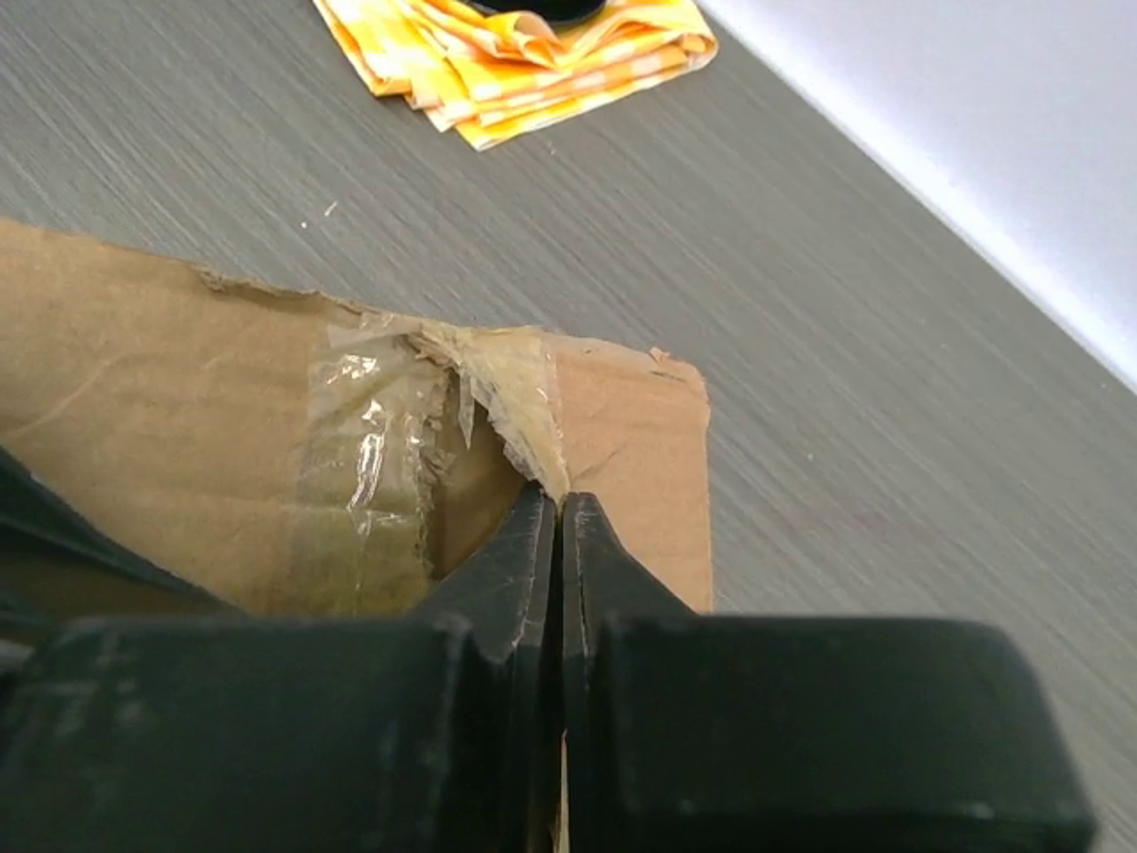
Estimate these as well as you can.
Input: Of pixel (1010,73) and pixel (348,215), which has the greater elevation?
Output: Pixel (1010,73)
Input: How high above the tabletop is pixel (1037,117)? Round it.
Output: About 3 inches
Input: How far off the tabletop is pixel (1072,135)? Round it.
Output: About 3 inches
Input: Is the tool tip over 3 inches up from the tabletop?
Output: Yes
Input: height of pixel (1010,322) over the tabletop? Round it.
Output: About 0 inches
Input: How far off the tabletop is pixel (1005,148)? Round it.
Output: About 2 inches
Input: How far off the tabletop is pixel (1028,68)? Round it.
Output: About 4 inches
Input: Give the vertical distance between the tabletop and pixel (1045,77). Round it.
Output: About 4 inches
